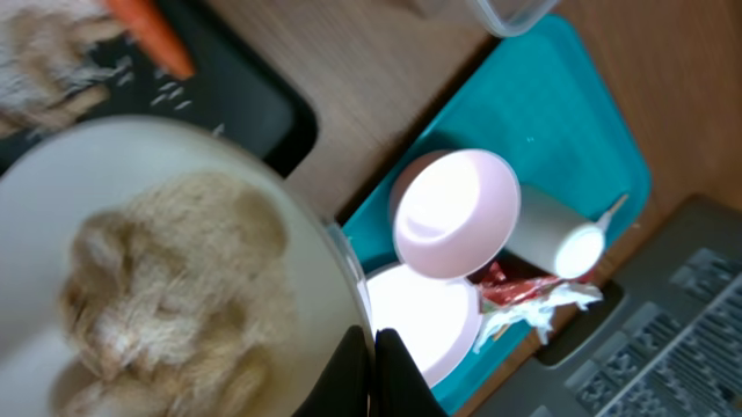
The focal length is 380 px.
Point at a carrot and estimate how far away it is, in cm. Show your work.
Location: (147, 35)
Endpoints: (140, 44), (166, 23)
Apparent size = sqrt((166 - 140)^2 + (44 - 23)^2) = 33 px
Physical size: about 2.0 cm
Distance from the camera = focal length * physical size / apparent size = 380 * 2.0 / 33 = 23.0 cm
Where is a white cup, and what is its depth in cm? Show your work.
Location: (558, 239)
Endpoints: (537, 265), (568, 207)
Apparent size = sqrt((568 - 537)^2 + (265 - 207)^2) = 66 px
Physical size: about 6.0 cm
Distance from the camera = focal length * physical size / apparent size = 380 * 6.0 / 66 = 34.5 cm
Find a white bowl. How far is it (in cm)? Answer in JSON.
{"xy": [457, 210], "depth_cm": 36.3}
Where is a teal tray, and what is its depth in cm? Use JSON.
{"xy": [531, 110], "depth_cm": 35.9}
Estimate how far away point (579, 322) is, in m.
0.515
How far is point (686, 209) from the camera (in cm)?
50.6
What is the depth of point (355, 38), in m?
0.281
